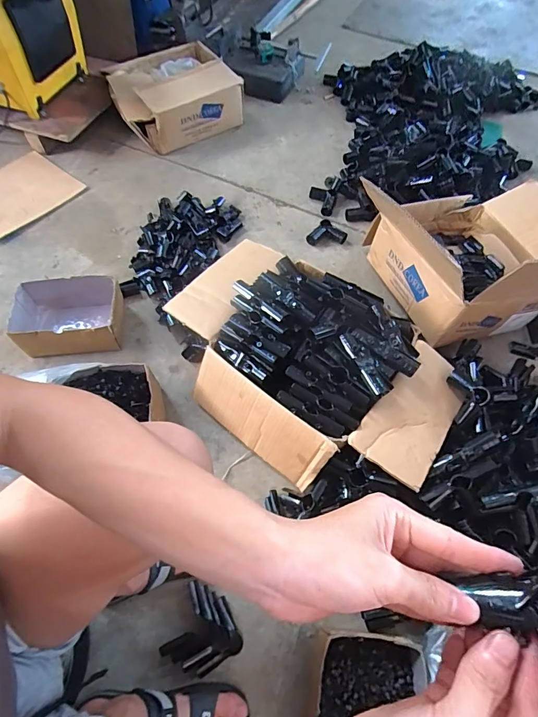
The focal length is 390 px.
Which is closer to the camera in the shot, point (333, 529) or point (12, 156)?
point (333, 529)

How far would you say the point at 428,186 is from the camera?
1.057 metres

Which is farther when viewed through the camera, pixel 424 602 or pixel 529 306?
pixel 529 306

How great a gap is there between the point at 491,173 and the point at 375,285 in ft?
1.745

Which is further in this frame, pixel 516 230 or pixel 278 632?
pixel 516 230

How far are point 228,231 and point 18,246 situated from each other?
22.16 inches

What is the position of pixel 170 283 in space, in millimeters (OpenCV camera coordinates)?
(-239, -182, 946)

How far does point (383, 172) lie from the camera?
1.078 metres

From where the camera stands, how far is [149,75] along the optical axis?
49.54 inches

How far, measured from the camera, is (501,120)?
4.496 ft

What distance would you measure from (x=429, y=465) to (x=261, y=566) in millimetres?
520

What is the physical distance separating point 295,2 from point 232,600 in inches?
87.83

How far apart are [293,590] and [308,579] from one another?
1.3 centimetres

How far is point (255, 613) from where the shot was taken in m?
0.655

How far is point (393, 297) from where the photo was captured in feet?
3.224

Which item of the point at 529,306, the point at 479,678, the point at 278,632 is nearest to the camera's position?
the point at 479,678

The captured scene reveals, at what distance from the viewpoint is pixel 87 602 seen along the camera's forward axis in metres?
0.389

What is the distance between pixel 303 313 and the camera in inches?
28.90

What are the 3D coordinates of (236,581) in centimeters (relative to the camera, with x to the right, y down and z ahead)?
(-2.0, 13.8, 24.2)

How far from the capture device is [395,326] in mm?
759

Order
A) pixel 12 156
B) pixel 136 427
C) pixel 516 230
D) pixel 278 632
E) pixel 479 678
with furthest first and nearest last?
pixel 12 156, pixel 516 230, pixel 278 632, pixel 136 427, pixel 479 678

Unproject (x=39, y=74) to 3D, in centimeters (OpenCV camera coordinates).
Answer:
(-77.3, -95.7, 131.5)

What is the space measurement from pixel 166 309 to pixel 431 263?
0.553m
